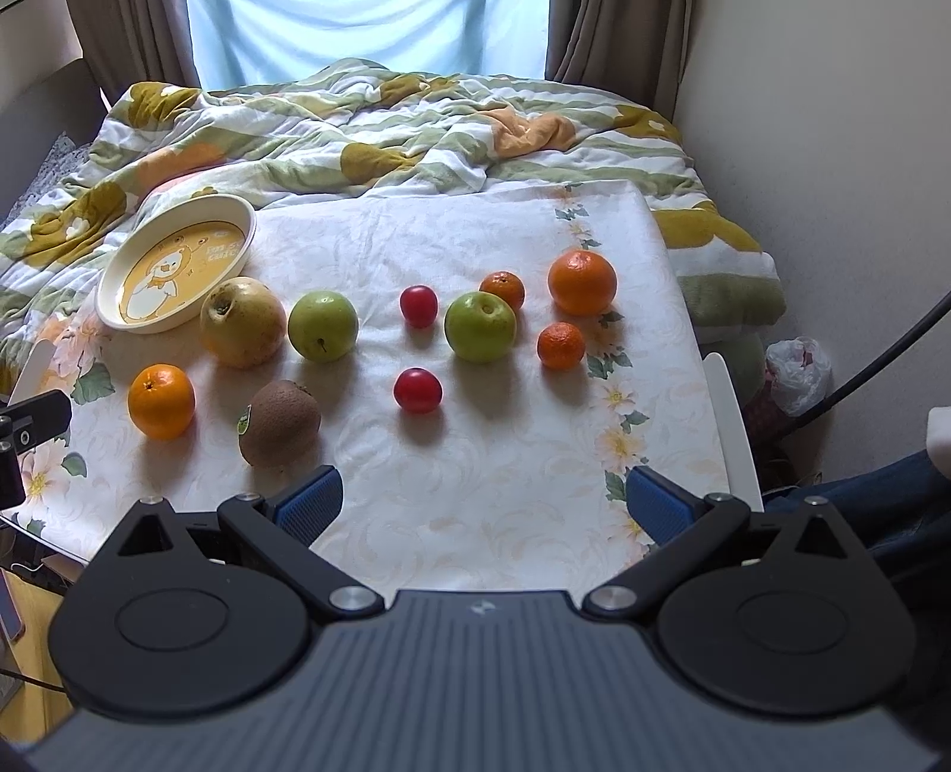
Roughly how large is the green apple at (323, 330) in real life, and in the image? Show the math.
Actual size ≈ 5.2 cm
Opposite edges: (323, 290), (323, 363)
Size in the image = 363 − 290 = 73 px
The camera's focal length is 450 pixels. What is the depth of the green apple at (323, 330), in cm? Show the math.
Distance = focal length × actual size ÷ size in the image = 450 × 5.2 ÷ 73 = 32.1 cm
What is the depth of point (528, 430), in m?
0.30
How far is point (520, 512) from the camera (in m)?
0.27
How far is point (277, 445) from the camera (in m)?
0.25
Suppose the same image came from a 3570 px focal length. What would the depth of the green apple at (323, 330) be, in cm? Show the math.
Distance = focal length × actual size ÷ size in the image = 3570 × 5.2 ÷ 73 = 254.3 cm
